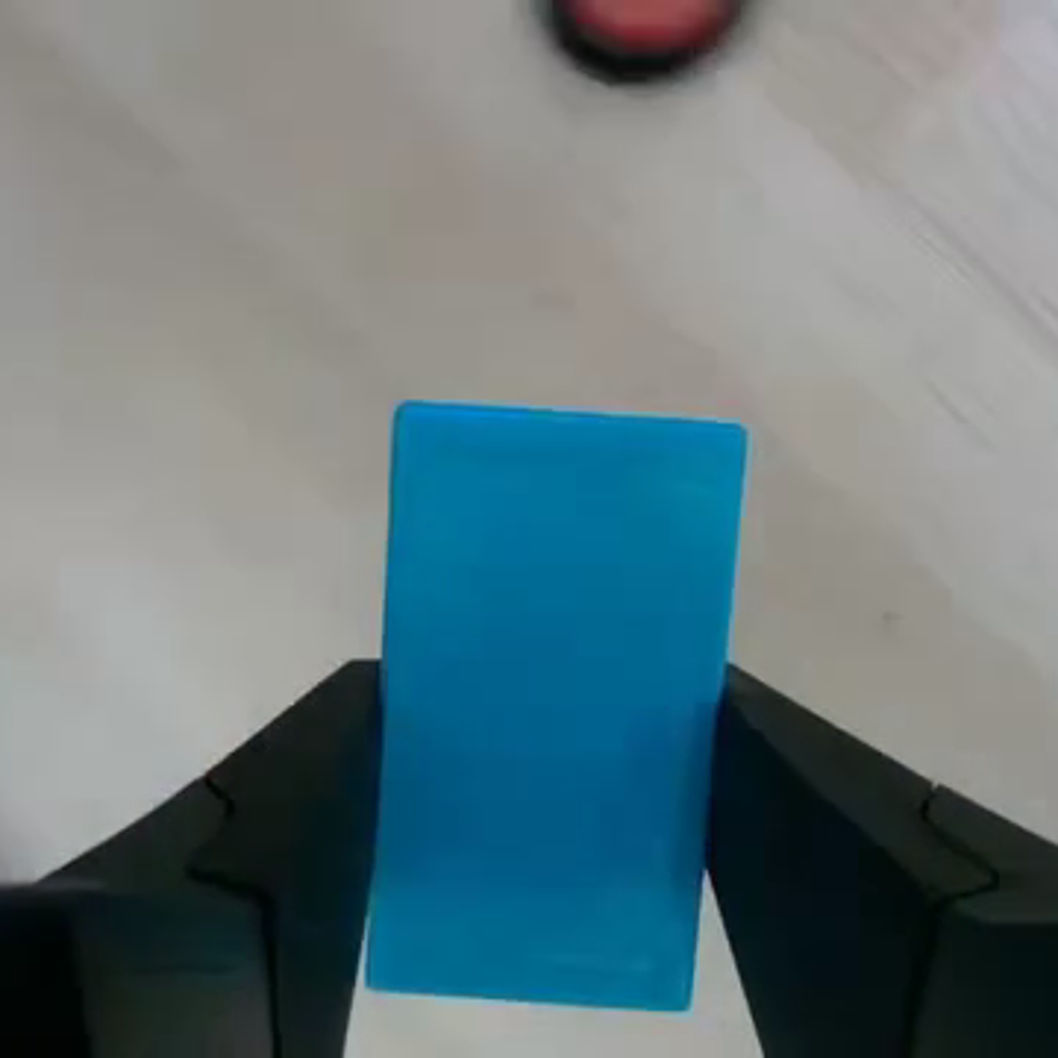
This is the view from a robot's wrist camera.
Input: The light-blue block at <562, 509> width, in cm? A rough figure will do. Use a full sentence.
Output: The real width of the light-blue block at <562, 509> is roughly 3 cm.
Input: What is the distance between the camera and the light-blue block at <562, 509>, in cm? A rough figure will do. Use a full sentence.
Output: From the lens, the light-blue block at <562, 509> is about 10 cm away.
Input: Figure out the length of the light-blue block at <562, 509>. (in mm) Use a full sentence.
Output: The longest side of the light-blue block at <562, 509> is approximately 60 mm.
